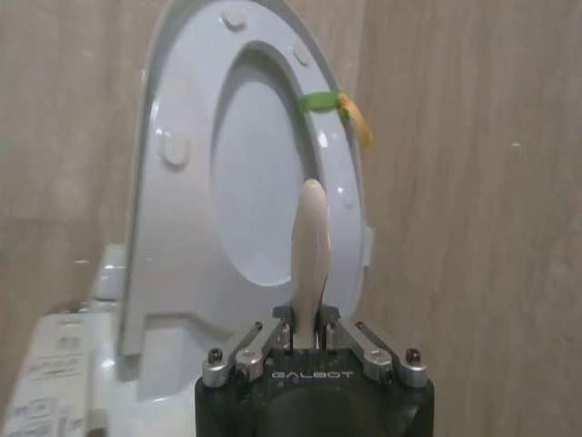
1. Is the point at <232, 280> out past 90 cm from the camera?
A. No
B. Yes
A. No
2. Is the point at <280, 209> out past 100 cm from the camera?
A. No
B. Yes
A. No
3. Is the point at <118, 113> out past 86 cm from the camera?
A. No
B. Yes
A. No
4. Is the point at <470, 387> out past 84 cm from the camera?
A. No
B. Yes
A. No
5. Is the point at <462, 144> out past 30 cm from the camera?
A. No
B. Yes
B. Yes
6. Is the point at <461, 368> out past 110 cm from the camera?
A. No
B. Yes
A. No
